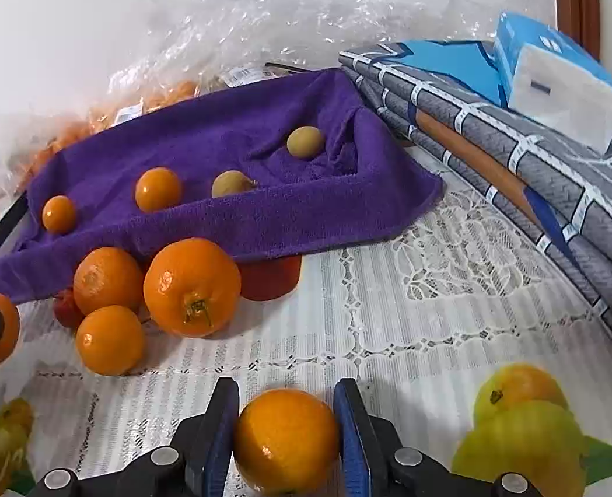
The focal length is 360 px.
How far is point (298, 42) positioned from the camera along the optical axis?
0.375 meters

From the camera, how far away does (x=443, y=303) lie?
145 mm

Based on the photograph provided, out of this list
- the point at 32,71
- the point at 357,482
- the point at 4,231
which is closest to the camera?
the point at 357,482

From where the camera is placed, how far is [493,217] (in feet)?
0.578

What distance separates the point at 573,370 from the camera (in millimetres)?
108

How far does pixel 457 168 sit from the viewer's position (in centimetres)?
20.3

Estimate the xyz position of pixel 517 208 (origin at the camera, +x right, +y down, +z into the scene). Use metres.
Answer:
(0.110, -0.024, 0.164)

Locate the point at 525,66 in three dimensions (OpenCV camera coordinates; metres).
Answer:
(0.148, -0.128, 0.187)

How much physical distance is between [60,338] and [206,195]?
0.132 m

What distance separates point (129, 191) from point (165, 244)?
13.5 centimetres

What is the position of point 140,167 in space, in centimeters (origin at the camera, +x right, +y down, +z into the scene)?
(-15.3, -8.1, 30.7)

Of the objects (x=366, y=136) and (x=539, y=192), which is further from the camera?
(x=366, y=136)

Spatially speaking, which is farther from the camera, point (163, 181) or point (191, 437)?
point (163, 181)

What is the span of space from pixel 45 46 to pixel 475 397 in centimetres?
67.2

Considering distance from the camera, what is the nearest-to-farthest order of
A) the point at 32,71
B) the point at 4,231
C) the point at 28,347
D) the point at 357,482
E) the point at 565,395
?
the point at 357,482 → the point at 565,395 → the point at 28,347 → the point at 4,231 → the point at 32,71

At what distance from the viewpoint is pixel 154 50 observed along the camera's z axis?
0.416m

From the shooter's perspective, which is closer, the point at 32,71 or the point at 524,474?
the point at 524,474

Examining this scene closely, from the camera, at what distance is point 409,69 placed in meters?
0.233

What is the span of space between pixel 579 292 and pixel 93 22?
0.622 meters

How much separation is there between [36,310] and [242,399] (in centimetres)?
18.0

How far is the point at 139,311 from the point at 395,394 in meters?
0.133

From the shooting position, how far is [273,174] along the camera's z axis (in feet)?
0.781

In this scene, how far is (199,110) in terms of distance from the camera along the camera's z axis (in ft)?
1.078
